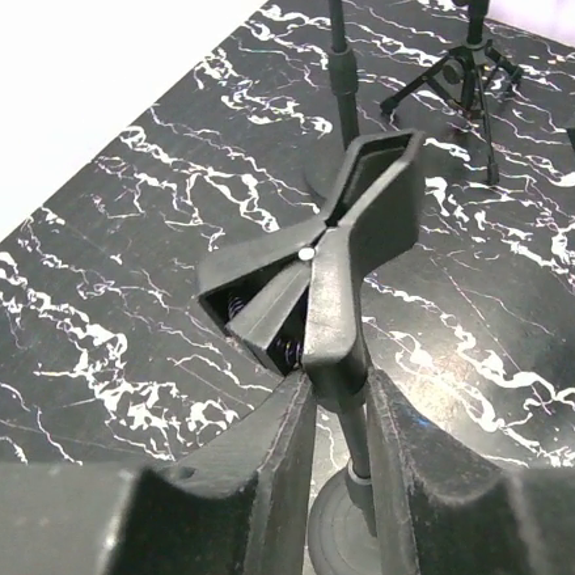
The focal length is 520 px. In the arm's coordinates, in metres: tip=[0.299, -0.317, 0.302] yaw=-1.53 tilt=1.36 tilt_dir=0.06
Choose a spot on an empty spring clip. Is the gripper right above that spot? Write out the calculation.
Empty spring clip: pixel (332, 239)
Where the gripper would land: (340, 378)
Offset right in the picture ≈ -0.001 m
Offset up in the picture ≈ 0.039 m
Picture right, in the arm's axes = (cos(yaw), sin(yaw)) = (cos(-1.53), sin(-1.53)) = (0.041, -0.999)
Picture up, in the arm's axes = (-sin(yaw), cos(yaw)) = (0.999, 0.041)
Move = offset right × picture right + offset up × picture up = -0.001 × (0.041, -0.999) + 0.039 × (0.999, 0.041) = (0.039, 0.003) m
Goal = tip + move = (0.299, -0.317) + (0.039, 0.003) = (0.338, -0.314) m
Distance to move = √(0.039² + 0.003²) = 0.039 m
Lined up (within 0.02 m)? 0.039 ≥ 0.02, so no
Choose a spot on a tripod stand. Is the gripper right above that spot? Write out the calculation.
Tripod stand: pixel (460, 75)
Where the gripper would land: (340, 378)
Offset right in the picture ≈ 0.091 m
Offset up in the picture ≈ 0.378 m
Picture right, in the arm's axes = (cos(yaw), sin(yaw)) = (cos(-1.53), sin(-1.53)) = (0.041, -0.999)
Picture up, in the arm's axes = (-sin(yaw), cos(yaw)) = (0.999, 0.041)
Move = offset right × picture right + offset up × picture up = 0.091 × (0.041, -0.999) + 0.378 × (0.999, 0.041) = (0.381, -0.075) m
Goal = tip + move = (0.299, -0.317) + (0.381, -0.075) = (0.680, -0.392) m
Distance to move = √(0.381² + (-0.075)²) = 0.388 m
Lined up (within 0.02 m)? 0.388 ≥ 0.02, so no
